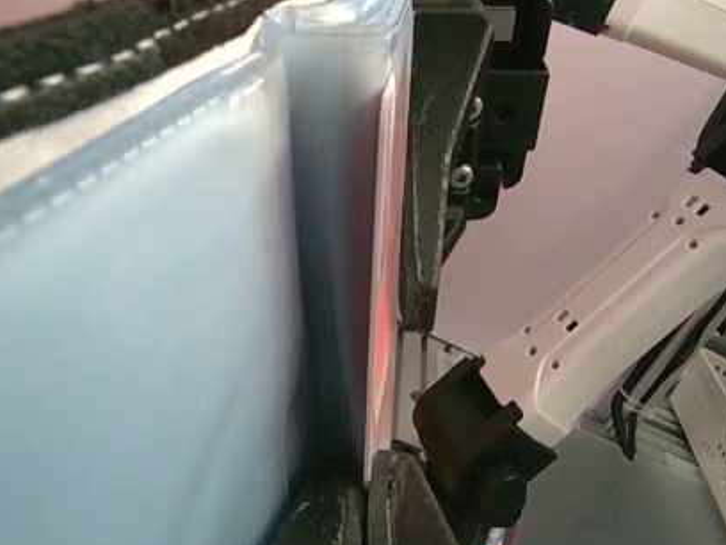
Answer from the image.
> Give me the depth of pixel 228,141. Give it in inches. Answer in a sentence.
That's 2.6 in.
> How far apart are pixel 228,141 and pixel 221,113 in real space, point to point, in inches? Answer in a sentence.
They're about 0.1 in apart.
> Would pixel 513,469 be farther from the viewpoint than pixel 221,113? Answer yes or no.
yes
